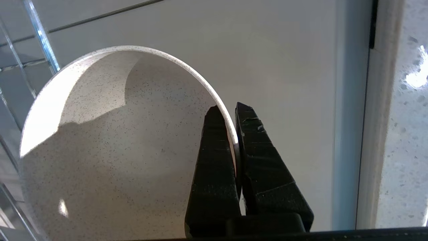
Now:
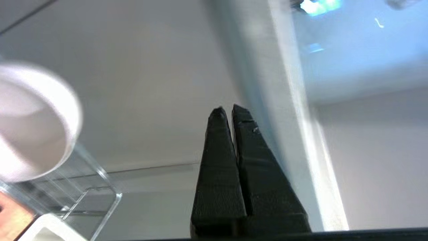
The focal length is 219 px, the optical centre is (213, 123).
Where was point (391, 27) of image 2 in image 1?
out of view
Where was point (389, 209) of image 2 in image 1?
out of view
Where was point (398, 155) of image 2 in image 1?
out of view
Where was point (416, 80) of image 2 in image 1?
out of view
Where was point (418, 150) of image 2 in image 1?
out of view
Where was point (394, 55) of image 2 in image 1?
out of view
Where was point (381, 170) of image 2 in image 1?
out of view
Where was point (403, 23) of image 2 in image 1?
out of view
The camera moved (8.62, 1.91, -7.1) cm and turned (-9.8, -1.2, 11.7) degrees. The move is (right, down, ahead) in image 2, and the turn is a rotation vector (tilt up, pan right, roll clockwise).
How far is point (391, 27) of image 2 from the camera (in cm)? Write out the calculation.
Same point in image 1: out of view, so can't triangulate
Estimated depth ≈ 70.2 cm
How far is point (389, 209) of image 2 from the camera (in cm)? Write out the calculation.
Same point in image 1: out of view, so can't triangulate
Estimated depth ≈ 49.3 cm
